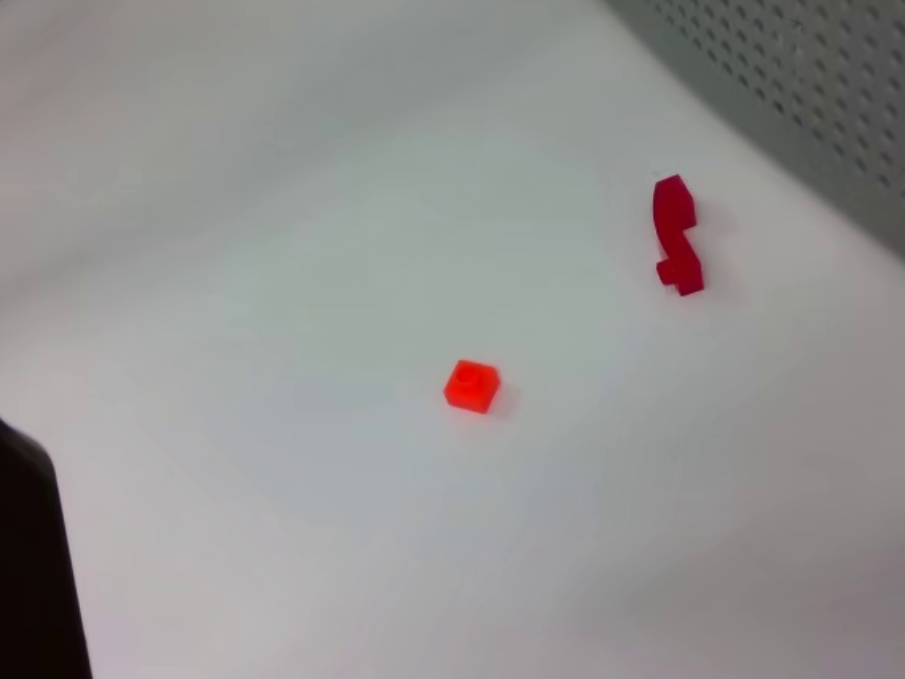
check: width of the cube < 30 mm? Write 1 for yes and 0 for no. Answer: 1
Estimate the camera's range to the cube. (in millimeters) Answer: 358
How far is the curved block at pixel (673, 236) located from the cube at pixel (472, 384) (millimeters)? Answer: 95
